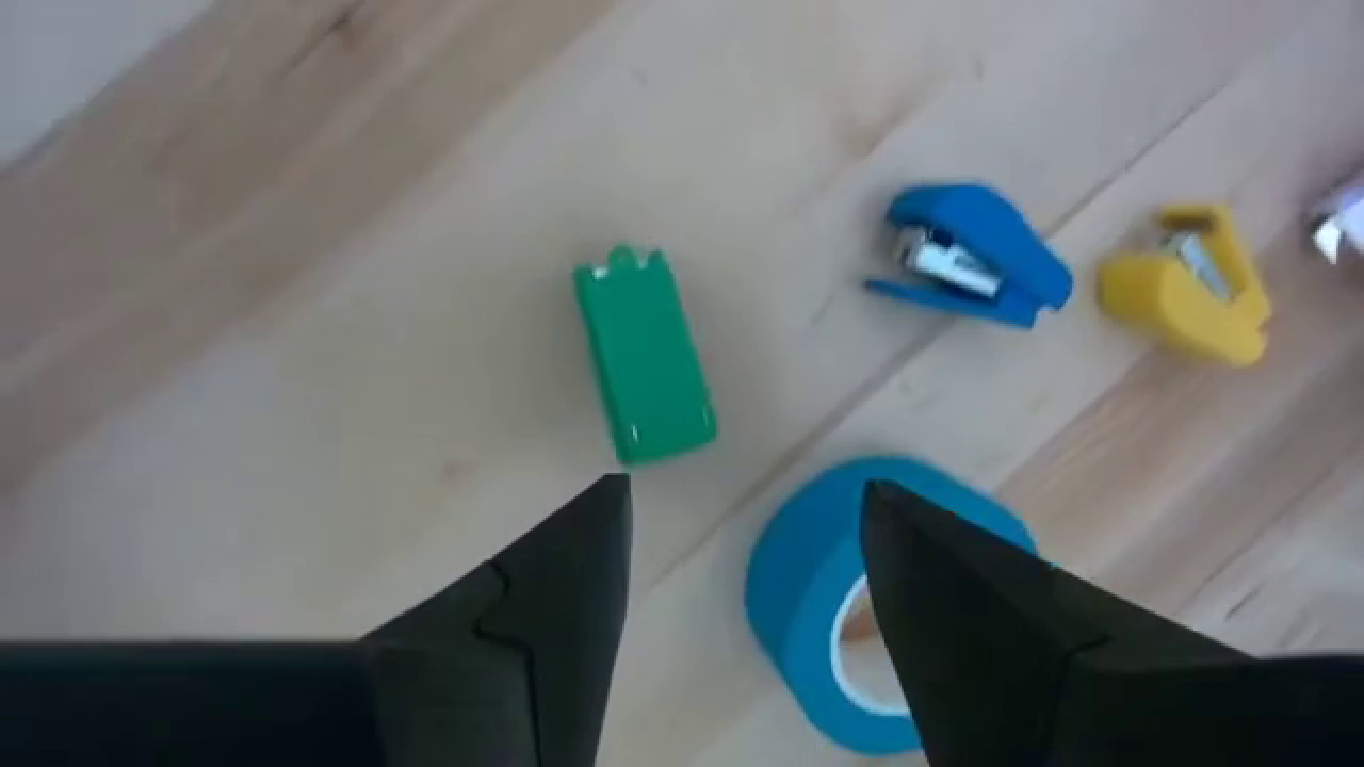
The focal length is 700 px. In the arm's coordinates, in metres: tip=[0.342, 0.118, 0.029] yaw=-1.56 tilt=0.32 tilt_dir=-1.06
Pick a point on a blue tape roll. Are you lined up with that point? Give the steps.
Blue tape roll: pixel (806, 572)
Going straight down, the gripper lands at: (677, 435)
Error right in the picture ≈ 0.022 m
Error up in the picture ≈ -0.024 m
Picture right, in the arm's axes = (cos(yaw), sin(yaw)) = (cos(-1.56), sin(-1.56)) = (0.011, -1.000)
Picture up, in the arm's axes = (-sin(yaw), cos(yaw)) = (1.000, 0.011)
Move = error right · picture right + error up · picture up = 0.022 · (0.011, -1.000) + (-0.024) · (1.000, 0.011) = (-0.024, -0.022) m
New position = tip + move = (0.342, 0.118) + (-0.024, -0.022) = (0.318, 0.096) m
Length of the move = √((-0.024)² + (-0.022)²) = 0.033 m
Lined up (within 0.02 m)? 0.033 ≥ 0.02, so no
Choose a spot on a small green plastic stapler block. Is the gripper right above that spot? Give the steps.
Small green plastic stapler block: pixel (655, 395)
Going straight down, the gripper lands at: (677, 435)
Error right in the picture ≈ -0.011 m
Error up in the picture ≈ 0.014 m
Picture right, in the arm's axes = (cos(yaw), sin(yaw)) = (cos(-1.56), sin(-1.56)) = (0.011, -1.000)
Picture up, in the arm's axes = (-sin(yaw), cos(yaw)) = (1.000, 0.011)
Move = error right · picture right + error up · picture up = -0.011 · (0.011, -1.000) + 0.014 · (1.000, 0.011) = (0.014, 0.011) m
New position = tip + move = (0.342, 0.118) + (0.014, 0.011) = (0.356, 0.129) m
Length of the move = √(0.014² + 0.011²) = 0.018 m
Lined up (within 0.02 m)? 0.018 < 0.02, so yes
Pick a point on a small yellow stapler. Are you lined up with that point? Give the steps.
Small yellow stapler: pixel (1181, 290)
Going straight down, the gripper lands at: (677, 435)
Error right in the picture ≈ 0.113 m
Error up in the picture ≈ 0.031 m
Picture right, in the arm's axes = (cos(yaw), sin(yaw)) = (cos(-1.56), sin(-1.56)) = (0.011, -1.000)
Picture up, in the arm's axes = (-sin(yaw), cos(yaw)) = (1.000, 0.011)
Move = error right · picture right + error up · picture up = 0.113 · (0.011, -1.000) + 0.031 · (1.000, 0.011) = (0.032, -0.113) m
New position = tip + move = (0.342, 0.118) + (0.032, -0.113) = (0.374, 0.005) m
Length of the move = √(0.032² + (-0.113)²) = 0.117 m
Lined up (within 0.02 m)? 0.117 ≥ 0.02, so no
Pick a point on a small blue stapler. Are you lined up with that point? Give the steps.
Small blue stapler: pixel (992, 273)
Going straight down, the gripper lands at: (677, 435)
Error right in the picture ≈ 0.063 m
Error up in the picture ≈ 0.035 m
Picture right, in the arm's axes = (cos(yaw), sin(yaw)) = (cos(-1.56), sin(-1.56)) = (0.011, -1.000)
Picture up, in the arm's axes = (-sin(yaw), cos(yaw)) = (1.000, 0.011)
Move = error right · picture right + error up · picture up = 0.063 · (0.011, -1.000) + 0.035 · (1.000, 0.011) = (0.036, -0.063) m
New position = tip + move = (0.342, 0.118) + (0.036, -0.063) = (0.378, 0.055) m
Length of the move = √(0.036² + (-0.063)²) = 0.073 m
Lined up (within 0.02 m)? 0.073 ≥ 0.02, so no
